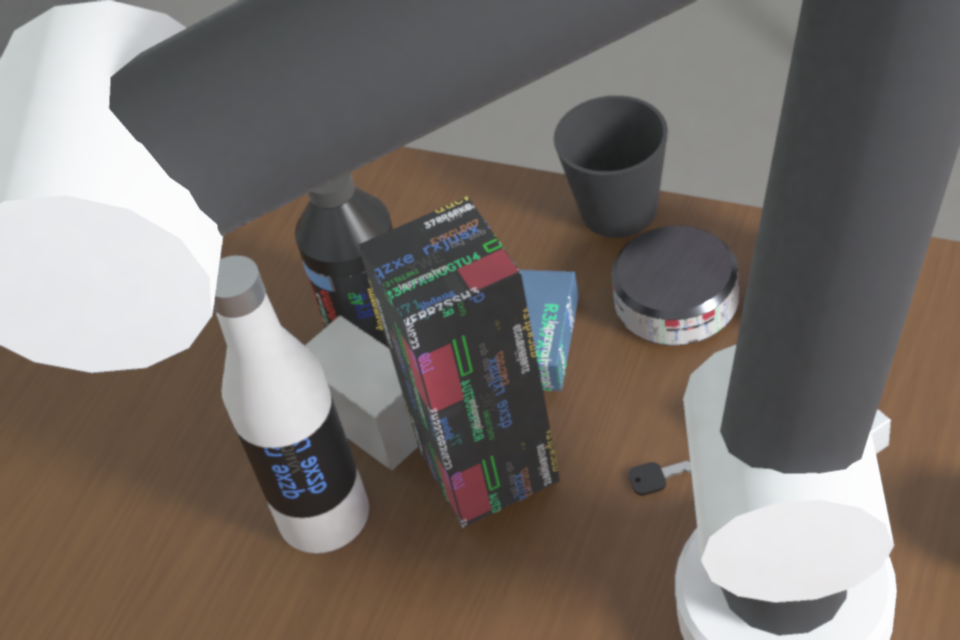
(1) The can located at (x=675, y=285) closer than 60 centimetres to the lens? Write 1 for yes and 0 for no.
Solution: 0
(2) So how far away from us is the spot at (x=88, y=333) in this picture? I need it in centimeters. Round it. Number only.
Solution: 60
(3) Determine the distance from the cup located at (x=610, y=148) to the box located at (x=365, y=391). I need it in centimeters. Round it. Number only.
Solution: 28
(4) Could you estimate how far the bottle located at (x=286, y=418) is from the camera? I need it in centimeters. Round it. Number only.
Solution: 92
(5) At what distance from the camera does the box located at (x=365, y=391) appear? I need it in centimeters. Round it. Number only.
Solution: 103
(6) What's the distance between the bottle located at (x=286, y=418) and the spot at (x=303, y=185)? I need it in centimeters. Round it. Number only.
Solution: 36
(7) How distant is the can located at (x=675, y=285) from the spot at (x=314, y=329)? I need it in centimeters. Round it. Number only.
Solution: 26
